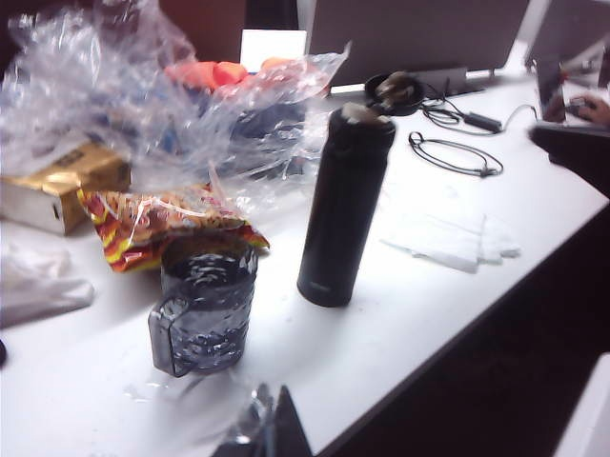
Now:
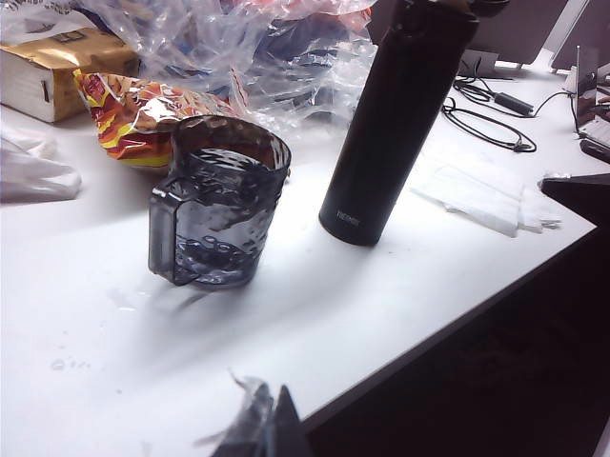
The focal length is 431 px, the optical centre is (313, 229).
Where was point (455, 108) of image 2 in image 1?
[423, 139]
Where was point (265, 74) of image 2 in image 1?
[242, 152]
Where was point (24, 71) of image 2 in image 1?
[36, 199]
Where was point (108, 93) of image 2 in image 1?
[107, 212]
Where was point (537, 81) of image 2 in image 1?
[508, 86]
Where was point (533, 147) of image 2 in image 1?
[499, 168]
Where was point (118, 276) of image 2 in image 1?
[132, 373]
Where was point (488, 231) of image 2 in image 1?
[451, 271]
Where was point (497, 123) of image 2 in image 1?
[464, 148]
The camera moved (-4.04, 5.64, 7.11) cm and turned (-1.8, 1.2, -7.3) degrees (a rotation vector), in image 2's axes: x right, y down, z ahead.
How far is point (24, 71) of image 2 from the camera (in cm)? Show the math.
In image 1: (36, 199)
Lens distortion: small
Without the rotation = (36, 199) rotated by (1.8, -1.2, 7.3) degrees = (29, 149)
Disparity in y = 149 - 71 = 78 px
Pixels from centre = 149 - 229 = -80 px
Depth = (focal length · move down - pixels from centre · move ahead) / disparity = (431 · 5.64 - (-80) · 7.11) / 78 = (2430.84 - (-568.8)) / 78 = 2999.64 / 78 = 38.5 cm
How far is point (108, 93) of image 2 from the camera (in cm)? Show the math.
In image 1: (107, 212)
Lens distortion: small
Without the rotation = (107, 212) rotated by (1.8, -1.2, 7.3) degrees = (100, 171)
Disparity in y = 171 - 93 = 78 px
Pixels from centre = 171 - 229 = -58 px
Depth = (focal length · move down - pixels from centre · move ahead) / disparity = (431 · 5.64 - (-58) · 7.11) / 78 = (2430.84 - (-412.38)) / 78 = 2843.22 / 78 = 36.5 cm
